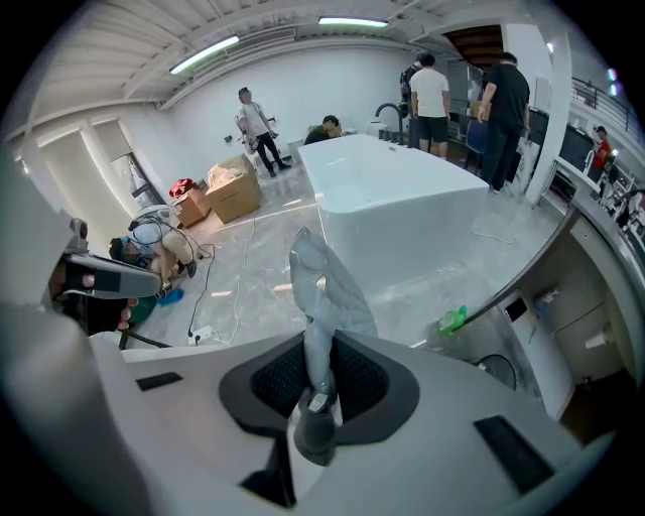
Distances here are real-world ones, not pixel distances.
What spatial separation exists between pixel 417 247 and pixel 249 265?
1.240 meters

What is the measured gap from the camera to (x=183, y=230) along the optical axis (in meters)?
2.285

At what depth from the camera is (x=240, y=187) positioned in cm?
171.2

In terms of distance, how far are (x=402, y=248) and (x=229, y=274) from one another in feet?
4.384

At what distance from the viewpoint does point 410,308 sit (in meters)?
0.758

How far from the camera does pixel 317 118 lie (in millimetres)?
3006

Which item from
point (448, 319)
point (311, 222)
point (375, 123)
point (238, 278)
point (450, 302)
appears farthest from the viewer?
point (375, 123)

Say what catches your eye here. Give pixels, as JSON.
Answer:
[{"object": "perforated grey bath mat", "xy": [329, 287]}]

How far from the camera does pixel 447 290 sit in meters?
0.763

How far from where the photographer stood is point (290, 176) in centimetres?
261.0

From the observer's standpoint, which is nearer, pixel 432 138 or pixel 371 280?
pixel 371 280

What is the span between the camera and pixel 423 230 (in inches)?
21.63

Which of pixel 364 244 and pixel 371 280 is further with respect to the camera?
pixel 371 280

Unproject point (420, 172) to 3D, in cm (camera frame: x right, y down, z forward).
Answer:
(58.9, -49.2, 72.8)

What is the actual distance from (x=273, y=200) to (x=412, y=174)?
179.9 cm

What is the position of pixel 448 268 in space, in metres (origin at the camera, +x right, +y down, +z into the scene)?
(0.875, 0.081, 0.849)

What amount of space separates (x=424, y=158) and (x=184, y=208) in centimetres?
319.1

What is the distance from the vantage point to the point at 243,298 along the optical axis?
1030 millimetres
